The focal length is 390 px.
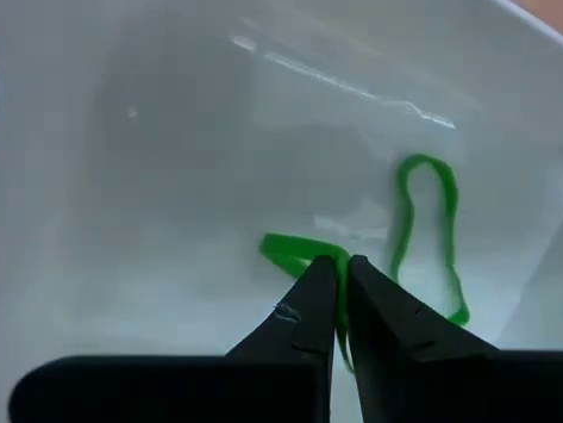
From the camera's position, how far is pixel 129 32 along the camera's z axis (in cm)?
10.7

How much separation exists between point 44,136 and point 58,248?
1.32 inches

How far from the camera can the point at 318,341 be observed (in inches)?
2.41

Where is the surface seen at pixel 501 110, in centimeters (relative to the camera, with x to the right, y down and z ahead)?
(8.1, -3.7, 13.6)

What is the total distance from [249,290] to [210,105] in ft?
0.205

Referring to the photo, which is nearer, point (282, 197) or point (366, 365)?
point (366, 365)

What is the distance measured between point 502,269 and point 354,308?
104 millimetres

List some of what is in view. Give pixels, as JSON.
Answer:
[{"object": "green rubber band", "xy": [293, 249]}]

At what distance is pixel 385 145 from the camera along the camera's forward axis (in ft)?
0.433

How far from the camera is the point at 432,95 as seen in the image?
5.11 inches

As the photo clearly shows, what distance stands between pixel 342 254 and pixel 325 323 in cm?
7.3

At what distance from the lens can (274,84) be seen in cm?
11.8

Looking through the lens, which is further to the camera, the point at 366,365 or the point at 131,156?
the point at 131,156

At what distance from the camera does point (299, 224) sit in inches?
5.25

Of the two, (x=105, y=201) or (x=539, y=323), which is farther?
(x=539, y=323)

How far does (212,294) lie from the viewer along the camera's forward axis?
0.134 metres

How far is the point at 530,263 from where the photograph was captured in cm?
16.0

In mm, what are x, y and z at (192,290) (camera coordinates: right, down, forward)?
(-30, 26, 132)
